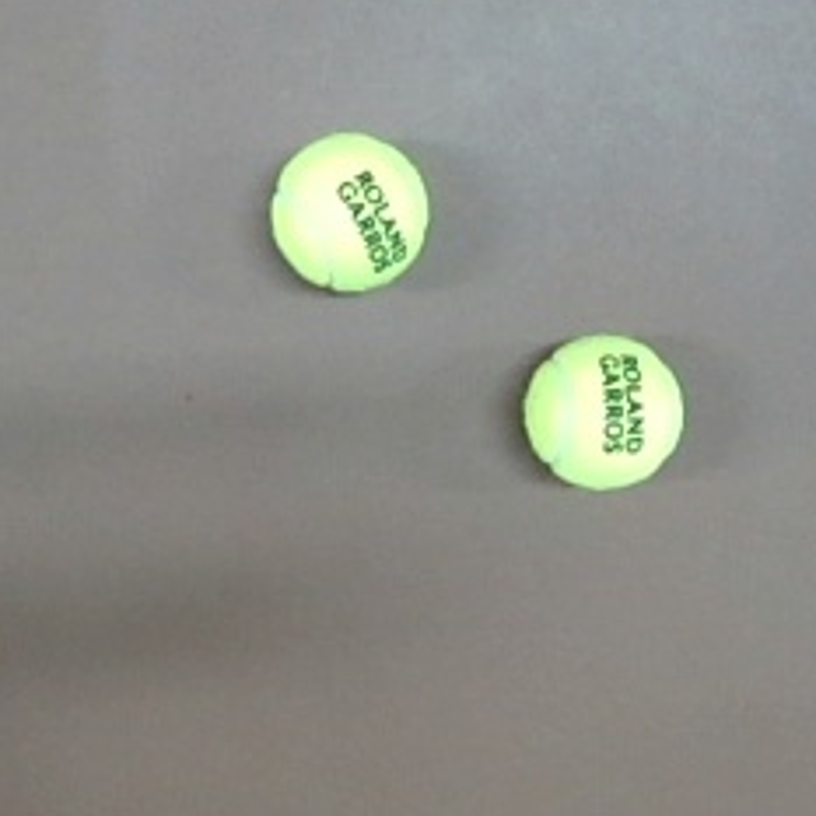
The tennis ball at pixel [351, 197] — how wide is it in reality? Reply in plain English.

6.6 cm or so.

